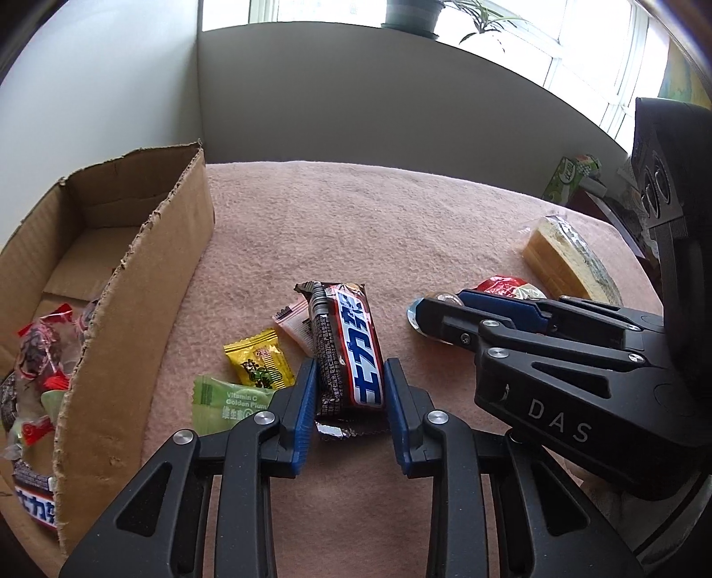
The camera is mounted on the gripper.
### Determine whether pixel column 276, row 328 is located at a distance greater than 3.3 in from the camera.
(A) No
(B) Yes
B

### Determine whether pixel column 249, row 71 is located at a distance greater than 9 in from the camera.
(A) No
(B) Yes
B

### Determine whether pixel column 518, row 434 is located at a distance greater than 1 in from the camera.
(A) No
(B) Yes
B

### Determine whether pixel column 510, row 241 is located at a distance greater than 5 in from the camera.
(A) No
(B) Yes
B

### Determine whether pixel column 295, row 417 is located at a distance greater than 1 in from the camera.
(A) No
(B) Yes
B

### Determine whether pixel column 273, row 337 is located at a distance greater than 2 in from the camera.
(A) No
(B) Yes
B

